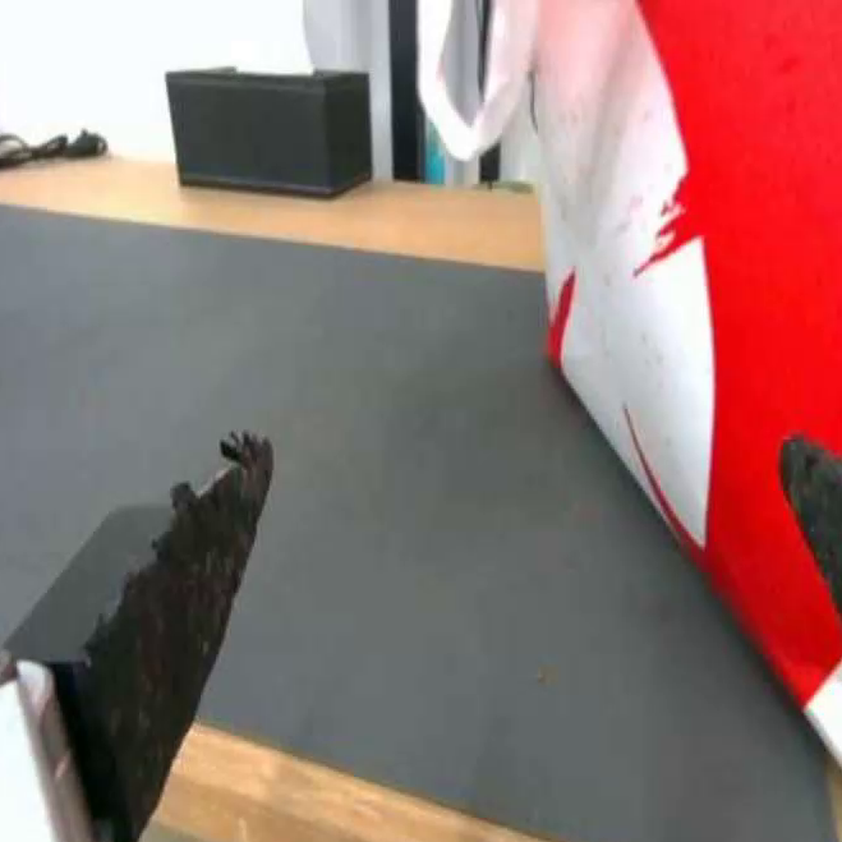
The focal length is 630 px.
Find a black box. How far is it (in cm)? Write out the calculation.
Location: (261, 132)
Endpoints: (173, 130), (369, 135)
Size in the image = √((369 − 173)² + (135 − 130)²) = 196 px
Physical size ≈ 22.9 cm
Depth = focal length × physical size ÷ size in the image = 630 × 22.9 ÷ 196 = 73.6 cm
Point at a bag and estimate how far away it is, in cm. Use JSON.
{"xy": [815, 206], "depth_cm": 15.4}
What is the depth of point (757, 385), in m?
0.18
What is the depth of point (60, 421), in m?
0.34
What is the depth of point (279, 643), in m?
0.23
